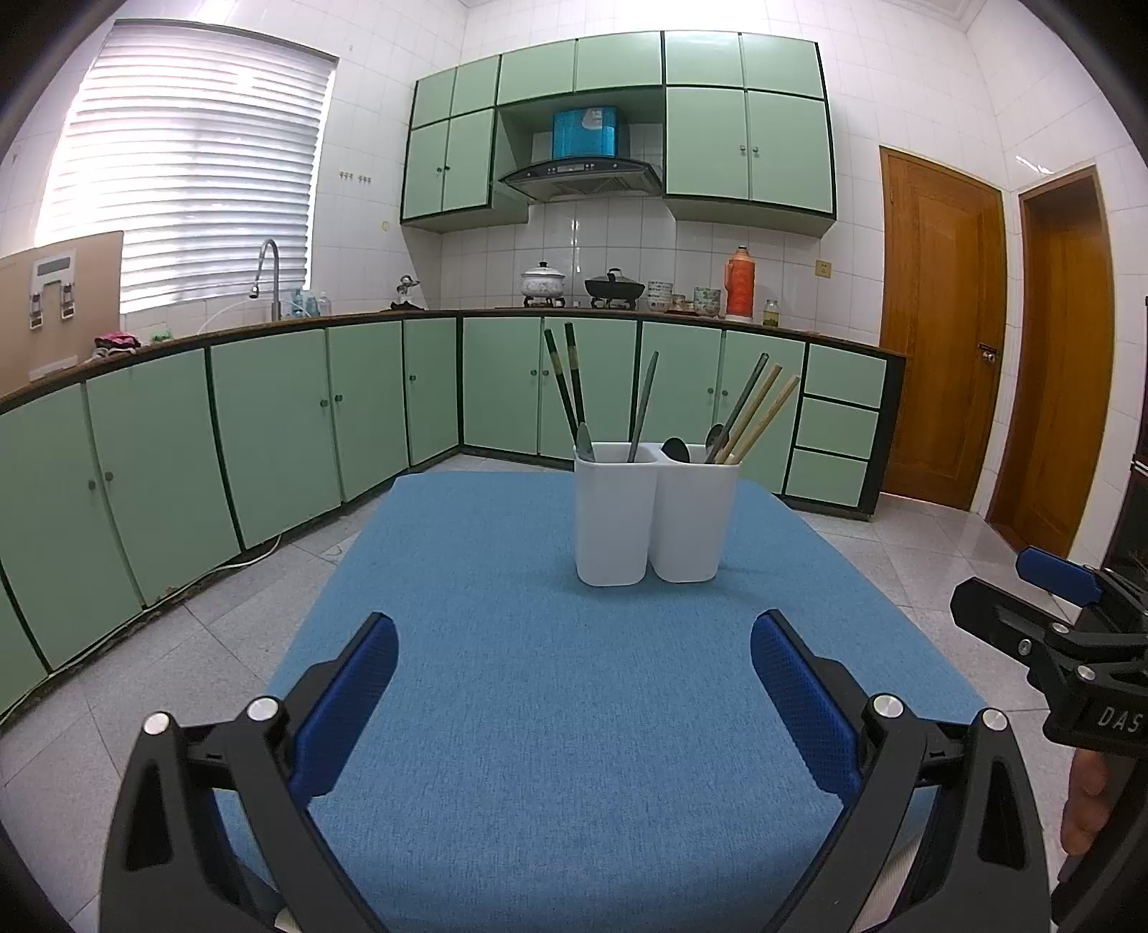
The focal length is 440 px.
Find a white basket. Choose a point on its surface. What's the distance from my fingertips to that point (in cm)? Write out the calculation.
Where the fingertips would meet: at (572, 603), depth ≈ 13.1 cm
White basket: at (615, 490), depth ≈ 37.3 cm
Ahead = object depth - fingertip depth = 37.3 - 13.1 = 24.2 cm
Right of the fingertips ≈ 3.6 cm
Down from the fingertips ≈ -3.3 cm
Total distance = √(ahead² + right² + down²) = √(24.2² + 3.6² + (-3.3)²) = 24.7 cm
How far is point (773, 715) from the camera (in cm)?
25.9
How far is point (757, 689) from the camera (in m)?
0.284
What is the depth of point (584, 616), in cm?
36.7
